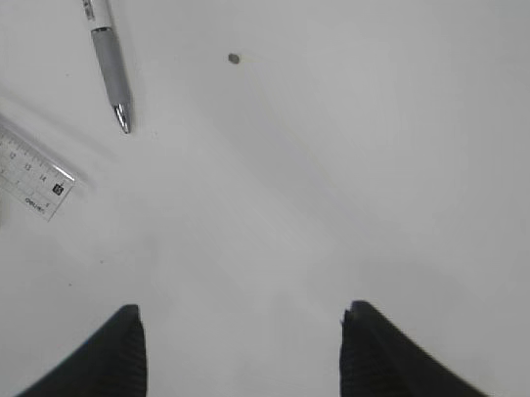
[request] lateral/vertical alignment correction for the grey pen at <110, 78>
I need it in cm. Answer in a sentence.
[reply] I'd say 6.7 centimetres left and 3.3 centimetres up.
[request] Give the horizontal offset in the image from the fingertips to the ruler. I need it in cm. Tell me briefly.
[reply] Just about 11.4 centimetres left.
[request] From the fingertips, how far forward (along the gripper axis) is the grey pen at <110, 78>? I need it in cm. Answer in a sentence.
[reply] The grey pen at <110, 78> is 17.0 centimetres ahead.
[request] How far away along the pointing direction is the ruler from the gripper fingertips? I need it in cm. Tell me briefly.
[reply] 15.1 centimetres.
